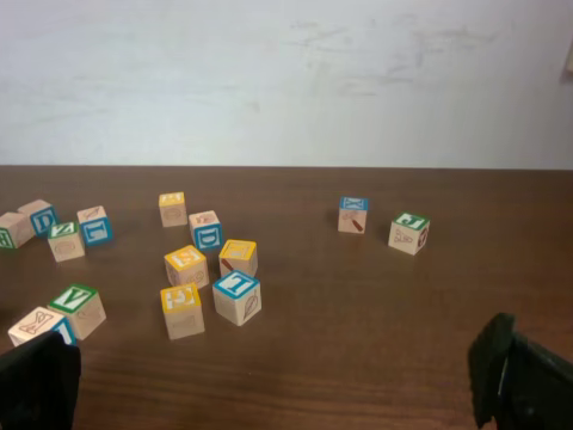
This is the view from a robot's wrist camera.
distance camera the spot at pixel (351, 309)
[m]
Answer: It's roughly 0.349 metres from the lens.
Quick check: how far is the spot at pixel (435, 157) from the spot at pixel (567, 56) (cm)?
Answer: That's roughly 20.2 centimetres.
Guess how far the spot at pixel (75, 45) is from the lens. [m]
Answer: The spot at pixel (75, 45) sits about 0.548 metres away.
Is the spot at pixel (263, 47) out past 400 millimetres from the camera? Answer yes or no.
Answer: Yes.
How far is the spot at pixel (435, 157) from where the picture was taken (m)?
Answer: 0.614 metres or so.
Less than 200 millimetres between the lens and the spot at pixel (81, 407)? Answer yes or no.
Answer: No.
